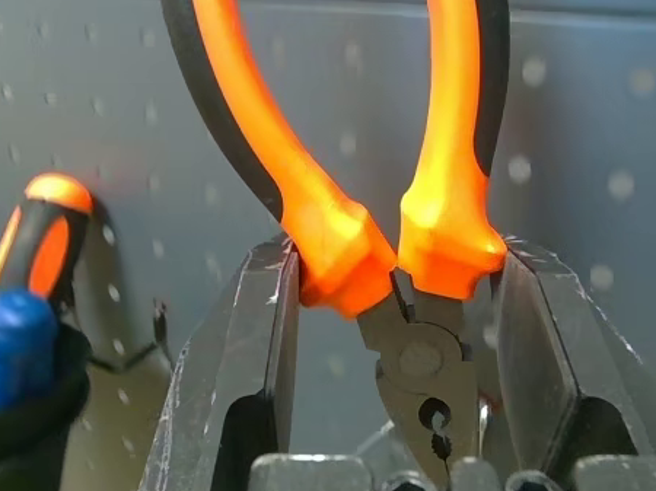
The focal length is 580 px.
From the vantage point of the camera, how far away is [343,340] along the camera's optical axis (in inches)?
7.45

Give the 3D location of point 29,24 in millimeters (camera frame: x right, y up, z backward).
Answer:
(-110, 82, -214)

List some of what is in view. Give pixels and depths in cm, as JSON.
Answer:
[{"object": "orange-and-black pliers", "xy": [394, 267], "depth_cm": 10.5}]

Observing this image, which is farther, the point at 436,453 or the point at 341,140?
the point at 341,140

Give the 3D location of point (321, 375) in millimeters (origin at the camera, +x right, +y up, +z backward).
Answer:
(-2, -44, -198)

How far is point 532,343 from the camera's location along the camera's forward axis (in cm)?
8.7

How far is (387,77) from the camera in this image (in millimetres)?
157

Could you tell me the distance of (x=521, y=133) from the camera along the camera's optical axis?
0.475ft

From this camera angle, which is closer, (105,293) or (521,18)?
(521,18)

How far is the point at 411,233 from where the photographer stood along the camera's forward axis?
0.101 metres

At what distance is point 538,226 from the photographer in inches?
5.89

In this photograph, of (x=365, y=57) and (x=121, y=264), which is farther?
(x=121, y=264)

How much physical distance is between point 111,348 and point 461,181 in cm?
19.4

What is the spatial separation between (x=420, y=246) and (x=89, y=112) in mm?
160

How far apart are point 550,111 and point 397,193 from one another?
0.155 feet

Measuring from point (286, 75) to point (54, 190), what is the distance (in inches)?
3.83

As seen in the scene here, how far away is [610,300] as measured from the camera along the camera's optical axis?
14.6cm

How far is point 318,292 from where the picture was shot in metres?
0.103
